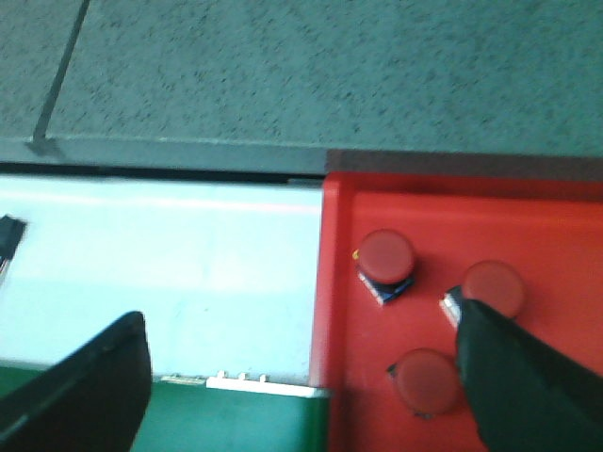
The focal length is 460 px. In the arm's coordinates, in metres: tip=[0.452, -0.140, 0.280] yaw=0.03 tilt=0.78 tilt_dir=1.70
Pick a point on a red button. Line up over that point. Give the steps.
Red button: at (386, 253)
Spot straight below the gripper: (344, 393)
Error right in the image: about 0.035 m
Error up in the image: about 0.081 m
Image right, in the arm's axes = (cos(yaw), sin(yaw)) = (cos(0.03), sin(0.03)) = (1.000, 0.030)
Image up, in the arm's axes = (-sin(yaw), cos(yaw)) = (-0.030, 1.000)
Move = error right * image right + error up * image up = 0.035 * (1.000, 0.030) + 0.081 * (-0.030, 1.000) = (0.033, 0.082) m
New position = tip + move = (0.452, -0.140) + (0.033, 0.082) = (0.485, -0.058) m
Length of the move = sqrt(0.033^2 + 0.082^2) = 0.088 m
Lined up to begin with (within 0.02 m)? 0.088 >= 0.02, so no
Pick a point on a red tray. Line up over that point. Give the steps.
Red tray: at (541, 226)
Spot straight below the gripper: (344, 393)
Error right in the image: about 0.164 m
Error up in the image: about 0.122 m
Image right, in the arm's axes = (cos(yaw), sin(yaw)) = (cos(0.03), sin(0.03)) = (1.000, 0.030)
Image up, in the arm's axes = (-sin(yaw), cos(yaw)) = (-0.030, 1.000)
Move = error right * image right + error up * image up = 0.164 * (1.000, 0.030) + 0.122 * (-0.030, 1.000) = (0.160, 0.127) m
New position = tip + move = (0.452, -0.140) + (0.160, 0.127) = (0.612, -0.013) m
Length of the move = sqrt(0.160^2 + 0.127^2) = 0.204 m
Lined up to begin with (within 0.02 m)? 0.204 >= 0.02, so no
